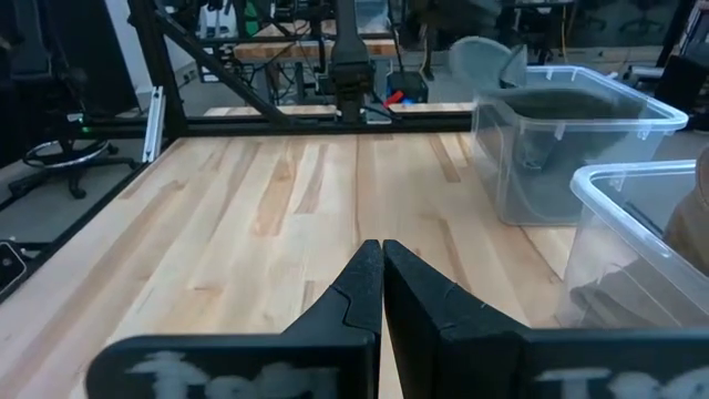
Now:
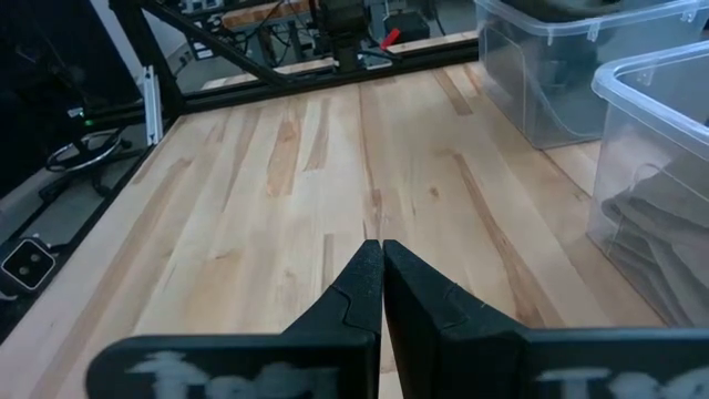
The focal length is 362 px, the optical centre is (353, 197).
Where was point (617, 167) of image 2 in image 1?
[587, 260]
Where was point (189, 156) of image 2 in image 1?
[183, 180]
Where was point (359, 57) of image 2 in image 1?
[361, 111]
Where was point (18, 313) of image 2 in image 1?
out of view
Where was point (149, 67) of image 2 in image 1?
[159, 87]
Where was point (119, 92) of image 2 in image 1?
[118, 101]
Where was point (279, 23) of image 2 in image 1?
[288, 62]
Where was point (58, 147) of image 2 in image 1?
[40, 142]
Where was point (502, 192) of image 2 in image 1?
[480, 263]
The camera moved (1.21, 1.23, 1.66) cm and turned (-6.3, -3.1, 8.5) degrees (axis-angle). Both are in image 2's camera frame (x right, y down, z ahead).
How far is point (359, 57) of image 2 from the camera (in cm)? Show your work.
Same point in image 1: (361, 111)
Lens distortion: small
With the camera's turn undone = (361, 111) rotated by (6.3, 3.1, -8.5) degrees = (365, 66)
Parallax in y = 66 − 57 = 9 px, too small to triangulate
Depth by eye ≈ 70.6 cm
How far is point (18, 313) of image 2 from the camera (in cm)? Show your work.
Same point in image 1: out of view, so can't triangulate
Depth by eye ≈ 37.6 cm
